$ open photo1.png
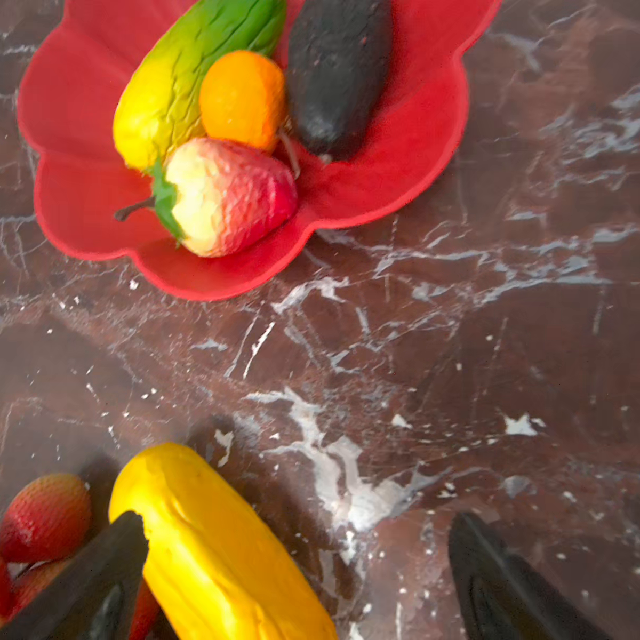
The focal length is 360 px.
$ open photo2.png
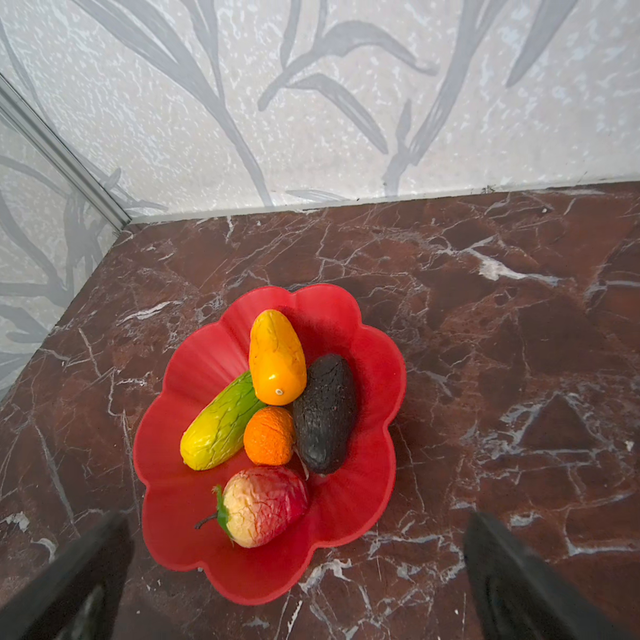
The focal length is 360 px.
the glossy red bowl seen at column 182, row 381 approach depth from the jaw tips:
253 millimetres
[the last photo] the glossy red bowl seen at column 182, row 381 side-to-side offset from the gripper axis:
left: 112 millimetres
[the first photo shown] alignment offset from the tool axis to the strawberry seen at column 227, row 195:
left: 27 millimetres / up: 62 millimetres
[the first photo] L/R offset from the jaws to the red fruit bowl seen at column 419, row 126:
right: 59 millimetres
